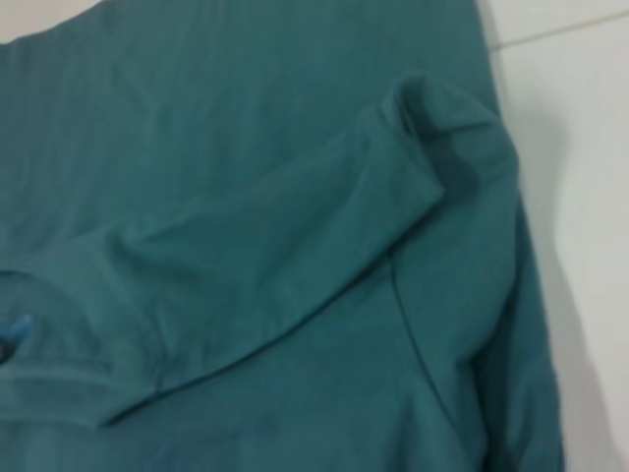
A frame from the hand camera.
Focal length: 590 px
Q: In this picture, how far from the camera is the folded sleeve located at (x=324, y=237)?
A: It's 0.27 meters away.
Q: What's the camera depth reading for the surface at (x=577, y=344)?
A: 0.21 meters or so.
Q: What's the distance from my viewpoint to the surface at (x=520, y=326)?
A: Roughly 0.22 meters.
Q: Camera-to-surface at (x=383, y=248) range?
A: Close to 0.26 meters.
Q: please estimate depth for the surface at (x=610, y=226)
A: I'd estimate 0.23 meters.
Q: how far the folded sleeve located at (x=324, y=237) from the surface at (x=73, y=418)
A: Estimated: 0.14 meters.
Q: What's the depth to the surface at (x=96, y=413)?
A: Approximately 0.27 meters.
